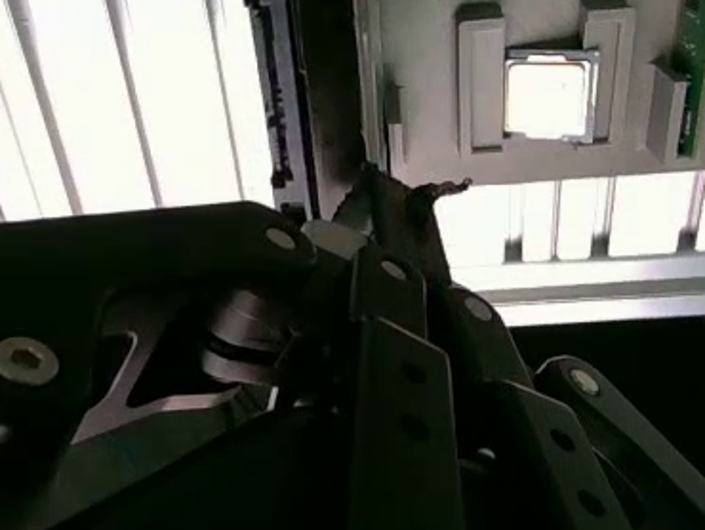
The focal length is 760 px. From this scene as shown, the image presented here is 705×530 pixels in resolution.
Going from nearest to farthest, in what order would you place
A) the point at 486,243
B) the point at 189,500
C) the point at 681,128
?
the point at 189,500 < the point at 681,128 < the point at 486,243

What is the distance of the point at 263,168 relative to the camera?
1.093 ft

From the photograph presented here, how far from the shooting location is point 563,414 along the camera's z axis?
10.2 cm

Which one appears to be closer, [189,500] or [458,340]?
[189,500]

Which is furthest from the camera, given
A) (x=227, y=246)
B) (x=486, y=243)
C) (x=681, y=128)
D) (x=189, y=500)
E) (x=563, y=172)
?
(x=486, y=243)

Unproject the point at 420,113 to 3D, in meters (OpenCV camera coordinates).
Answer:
(0.028, -0.062, 0.311)

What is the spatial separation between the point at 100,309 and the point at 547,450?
55 millimetres

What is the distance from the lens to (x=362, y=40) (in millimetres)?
153

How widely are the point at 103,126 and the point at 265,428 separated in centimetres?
26.9

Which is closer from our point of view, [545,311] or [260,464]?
[260,464]

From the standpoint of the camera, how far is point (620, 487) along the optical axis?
106 millimetres

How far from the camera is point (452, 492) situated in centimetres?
7.7

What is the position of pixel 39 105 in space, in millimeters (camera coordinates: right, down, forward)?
(-134, -68, 318)

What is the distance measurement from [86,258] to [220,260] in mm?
19

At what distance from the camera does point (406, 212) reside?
0.152 metres

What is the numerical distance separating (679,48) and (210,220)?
9.66 inches

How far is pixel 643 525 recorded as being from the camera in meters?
0.104

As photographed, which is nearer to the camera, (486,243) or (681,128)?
(681,128)

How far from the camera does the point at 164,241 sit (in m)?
0.100

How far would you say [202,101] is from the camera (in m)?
0.316

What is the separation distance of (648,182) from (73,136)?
25.3 cm

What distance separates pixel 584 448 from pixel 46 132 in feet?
0.958

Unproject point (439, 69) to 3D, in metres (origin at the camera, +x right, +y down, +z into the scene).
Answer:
(0.034, -0.077, 0.301)
